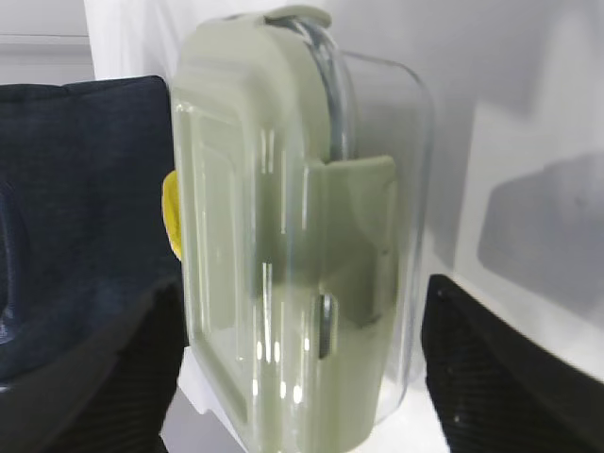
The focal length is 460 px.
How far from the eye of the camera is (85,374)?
0.251 feet

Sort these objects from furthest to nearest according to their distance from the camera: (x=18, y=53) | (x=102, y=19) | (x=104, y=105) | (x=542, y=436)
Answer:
(x=18, y=53) → (x=102, y=19) → (x=104, y=105) → (x=542, y=436)

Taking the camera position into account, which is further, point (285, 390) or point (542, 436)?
point (285, 390)

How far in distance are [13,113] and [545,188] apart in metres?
0.366

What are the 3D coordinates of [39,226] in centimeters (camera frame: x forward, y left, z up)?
(32.8, 18.6, -1.2)

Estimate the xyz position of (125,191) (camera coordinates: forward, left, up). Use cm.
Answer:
(36.2, 13.9, 1.4)

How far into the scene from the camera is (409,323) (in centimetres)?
16.6

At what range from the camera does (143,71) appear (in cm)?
48.1

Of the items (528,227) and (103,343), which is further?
(528,227)

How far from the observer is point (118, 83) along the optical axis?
15.36 inches

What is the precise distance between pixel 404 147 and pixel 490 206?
3.7 cm

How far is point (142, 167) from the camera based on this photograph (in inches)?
14.64

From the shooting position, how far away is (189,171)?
0.549 ft

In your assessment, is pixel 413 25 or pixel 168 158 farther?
pixel 168 158

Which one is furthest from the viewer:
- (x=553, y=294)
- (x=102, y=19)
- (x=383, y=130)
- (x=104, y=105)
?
(x=102, y=19)

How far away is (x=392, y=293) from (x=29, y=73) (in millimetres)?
1054

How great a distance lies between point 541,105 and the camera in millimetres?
112

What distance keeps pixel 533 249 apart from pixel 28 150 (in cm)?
34.0

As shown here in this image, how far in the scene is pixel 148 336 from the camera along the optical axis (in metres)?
0.096

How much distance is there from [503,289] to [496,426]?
0.181 feet

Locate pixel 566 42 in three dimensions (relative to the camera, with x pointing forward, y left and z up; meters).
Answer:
(0.104, -0.059, 0.037)

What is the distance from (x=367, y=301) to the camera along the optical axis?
12.1cm

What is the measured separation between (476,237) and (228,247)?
0.244 ft
